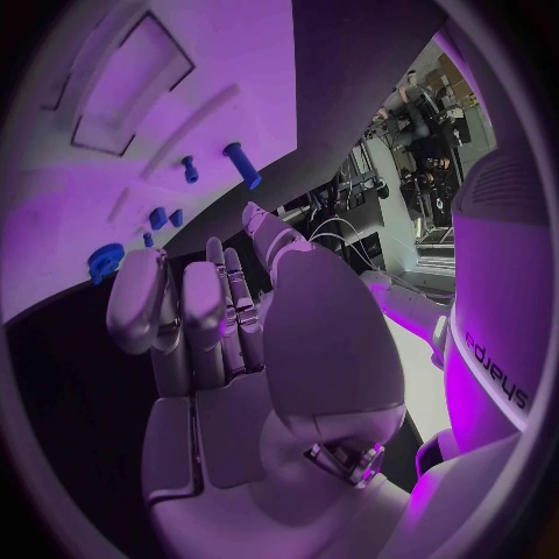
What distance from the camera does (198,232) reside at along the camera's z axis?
380mm

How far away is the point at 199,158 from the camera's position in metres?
0.14

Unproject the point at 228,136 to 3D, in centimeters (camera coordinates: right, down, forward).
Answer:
(-4.8, -11.7, 13.3)

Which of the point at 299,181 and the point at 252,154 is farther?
the point at 299,181

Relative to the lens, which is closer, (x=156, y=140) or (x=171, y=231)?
(x=156, y=140)

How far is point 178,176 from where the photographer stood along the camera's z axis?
5.51 inches

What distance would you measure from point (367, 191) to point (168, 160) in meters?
1.69

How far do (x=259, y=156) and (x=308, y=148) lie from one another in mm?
113

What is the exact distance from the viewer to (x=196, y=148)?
0.12 metres

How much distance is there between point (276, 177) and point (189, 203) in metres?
0.20

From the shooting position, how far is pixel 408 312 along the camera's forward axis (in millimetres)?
340

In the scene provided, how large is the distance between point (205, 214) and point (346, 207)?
1485mm

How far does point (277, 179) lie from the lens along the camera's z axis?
348 millimetres

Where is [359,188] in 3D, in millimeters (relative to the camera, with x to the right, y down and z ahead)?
(841, -724, 1341)

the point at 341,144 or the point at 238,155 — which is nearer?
the point at 238,155

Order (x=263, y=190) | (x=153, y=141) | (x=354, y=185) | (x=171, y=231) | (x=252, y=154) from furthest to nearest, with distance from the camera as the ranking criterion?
(x=354, y=185), (x=263, y=190), (x=171, y=231), (x=252, y=154), (x=153, y=141)

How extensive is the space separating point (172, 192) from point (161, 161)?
0.189 feet

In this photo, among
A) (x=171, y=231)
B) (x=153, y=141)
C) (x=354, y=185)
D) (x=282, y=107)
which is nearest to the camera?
(x=153, y=141)

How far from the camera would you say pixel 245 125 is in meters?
0.13

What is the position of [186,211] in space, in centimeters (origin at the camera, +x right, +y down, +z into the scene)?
(-14.8, -9.0, 23.0)

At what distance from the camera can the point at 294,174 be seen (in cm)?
36.3

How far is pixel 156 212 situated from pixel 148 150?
0.09 meters

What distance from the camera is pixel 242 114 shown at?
0.12 m
